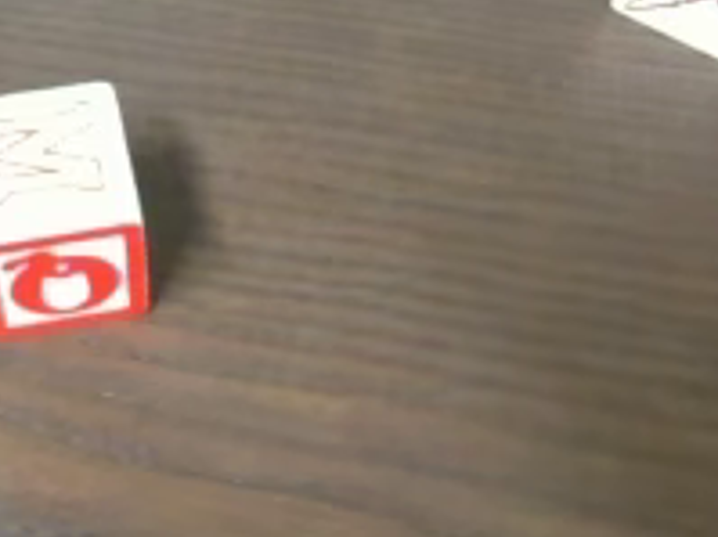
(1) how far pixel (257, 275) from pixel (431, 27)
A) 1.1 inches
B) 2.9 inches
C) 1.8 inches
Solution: B)
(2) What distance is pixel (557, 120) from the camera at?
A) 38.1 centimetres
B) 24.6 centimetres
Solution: B)
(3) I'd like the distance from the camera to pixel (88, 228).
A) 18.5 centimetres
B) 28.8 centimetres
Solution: A)
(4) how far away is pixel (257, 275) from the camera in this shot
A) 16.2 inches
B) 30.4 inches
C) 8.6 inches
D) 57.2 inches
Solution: C)
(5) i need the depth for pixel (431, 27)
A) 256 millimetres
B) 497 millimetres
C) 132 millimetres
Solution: A)
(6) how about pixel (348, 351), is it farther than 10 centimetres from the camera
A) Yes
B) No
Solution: A)
